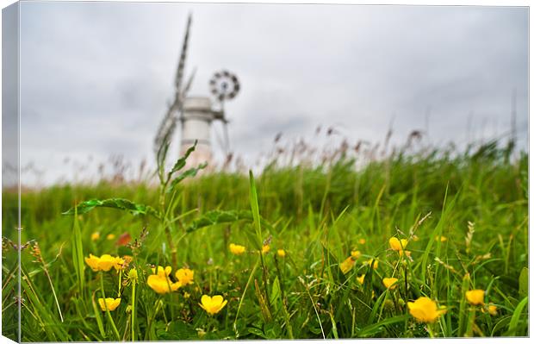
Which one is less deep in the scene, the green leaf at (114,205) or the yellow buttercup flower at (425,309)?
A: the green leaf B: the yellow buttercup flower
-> B
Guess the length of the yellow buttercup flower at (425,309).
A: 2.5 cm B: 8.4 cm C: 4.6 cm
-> A
